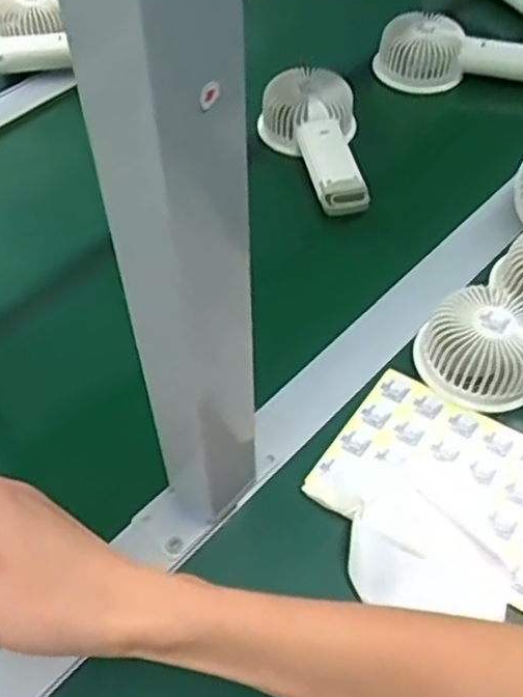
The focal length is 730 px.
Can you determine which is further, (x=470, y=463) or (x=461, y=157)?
(x=461, y=157)

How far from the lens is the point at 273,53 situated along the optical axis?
1118 millimetres

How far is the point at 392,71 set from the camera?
0.755 meters

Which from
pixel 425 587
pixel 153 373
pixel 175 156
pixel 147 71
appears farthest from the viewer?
pixel 425 587

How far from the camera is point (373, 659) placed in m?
0.309

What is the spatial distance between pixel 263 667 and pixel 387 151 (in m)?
0.807

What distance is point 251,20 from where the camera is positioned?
109.4 cm

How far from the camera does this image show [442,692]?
0.992 ft

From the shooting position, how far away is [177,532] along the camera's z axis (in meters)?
0.447

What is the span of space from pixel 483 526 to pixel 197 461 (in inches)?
7.16

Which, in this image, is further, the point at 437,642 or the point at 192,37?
the point at 437,642

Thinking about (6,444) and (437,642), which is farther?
(6,444)

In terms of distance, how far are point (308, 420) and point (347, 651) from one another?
0.208 metres

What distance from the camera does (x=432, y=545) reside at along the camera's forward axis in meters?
0.434

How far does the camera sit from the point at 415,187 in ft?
3.272

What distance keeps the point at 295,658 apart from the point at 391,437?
20.0cm

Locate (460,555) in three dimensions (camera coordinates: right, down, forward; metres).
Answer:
(0.118, 0.123, 0.428)

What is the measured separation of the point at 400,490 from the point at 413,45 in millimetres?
484

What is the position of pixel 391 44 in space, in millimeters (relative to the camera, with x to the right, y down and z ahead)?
(129, -300, 753)

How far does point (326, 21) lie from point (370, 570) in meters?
0.904

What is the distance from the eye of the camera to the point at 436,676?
0.304m

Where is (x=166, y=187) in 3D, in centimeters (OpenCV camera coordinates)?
(-3.2, -5.4, 25.1)

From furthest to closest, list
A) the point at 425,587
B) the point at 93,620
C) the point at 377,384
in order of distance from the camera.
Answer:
1. the point at 377,384
2. the point at 425,587
3. the point at 93,620
